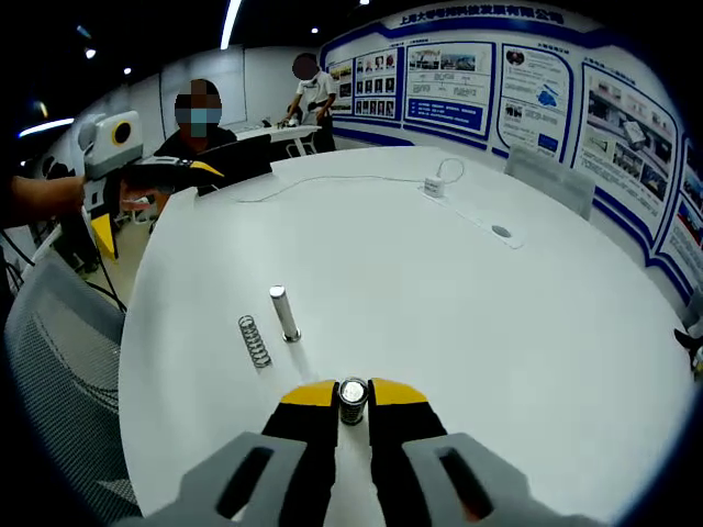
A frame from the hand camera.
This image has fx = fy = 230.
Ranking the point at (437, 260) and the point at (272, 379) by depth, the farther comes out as the point at (437, 260).
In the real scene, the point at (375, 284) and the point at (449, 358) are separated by 11.1 cm, point to point.
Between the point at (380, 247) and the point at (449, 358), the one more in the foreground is the point at (449, 358).
